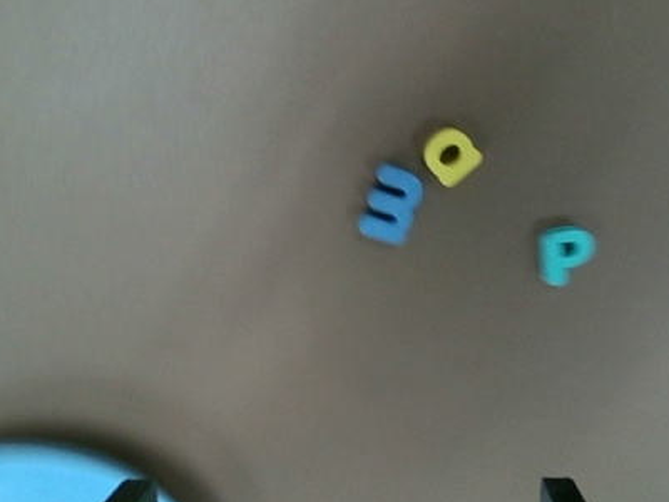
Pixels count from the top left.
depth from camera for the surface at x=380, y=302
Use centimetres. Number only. 34.8
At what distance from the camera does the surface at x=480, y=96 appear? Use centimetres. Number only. 31.3
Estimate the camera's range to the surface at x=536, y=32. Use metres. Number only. 0.305
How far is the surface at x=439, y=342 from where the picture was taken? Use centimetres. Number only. 35.9
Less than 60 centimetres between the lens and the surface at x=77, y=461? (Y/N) Y.
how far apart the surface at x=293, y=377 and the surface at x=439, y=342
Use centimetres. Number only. 8.3
